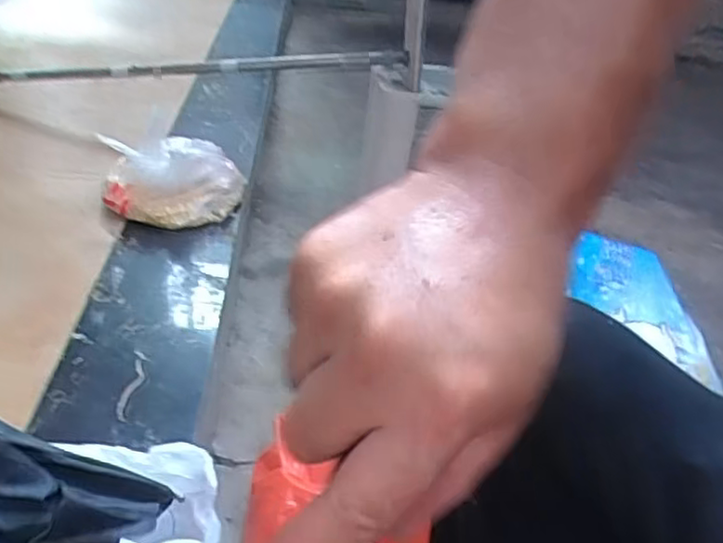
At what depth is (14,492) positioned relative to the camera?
240 mm

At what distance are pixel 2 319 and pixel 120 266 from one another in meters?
0.206

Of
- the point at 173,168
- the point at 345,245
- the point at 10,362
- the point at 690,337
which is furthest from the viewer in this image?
the point at 173,168

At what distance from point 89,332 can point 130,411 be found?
0.202m

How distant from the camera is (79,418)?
0.852 m

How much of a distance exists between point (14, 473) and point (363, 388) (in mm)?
144

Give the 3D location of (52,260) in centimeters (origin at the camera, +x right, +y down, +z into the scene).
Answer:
(-56.8, -2.0, 121.0)

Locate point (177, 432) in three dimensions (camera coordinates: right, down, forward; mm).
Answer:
(-238, 208, 848)

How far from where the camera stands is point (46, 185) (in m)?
1.441

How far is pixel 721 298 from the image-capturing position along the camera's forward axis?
1.588 m

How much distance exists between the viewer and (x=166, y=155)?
132.5cm

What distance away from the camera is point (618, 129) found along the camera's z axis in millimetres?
230

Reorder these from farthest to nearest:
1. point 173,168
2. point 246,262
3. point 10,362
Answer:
point 246,262 > point 173,168 > point 10,362

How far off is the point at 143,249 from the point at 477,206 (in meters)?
1.104

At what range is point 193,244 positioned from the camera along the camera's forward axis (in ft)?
4.165

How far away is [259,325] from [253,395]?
185mm

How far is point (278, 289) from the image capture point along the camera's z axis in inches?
55.21

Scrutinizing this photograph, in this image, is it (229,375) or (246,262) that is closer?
(229,375)

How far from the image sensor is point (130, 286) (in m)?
1.097

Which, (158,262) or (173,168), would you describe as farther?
(173,168)

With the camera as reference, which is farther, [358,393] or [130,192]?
[130,192]

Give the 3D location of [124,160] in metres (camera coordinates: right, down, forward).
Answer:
(-0.472, -0.222, 1.314)

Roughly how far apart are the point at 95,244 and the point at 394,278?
46.01 inches
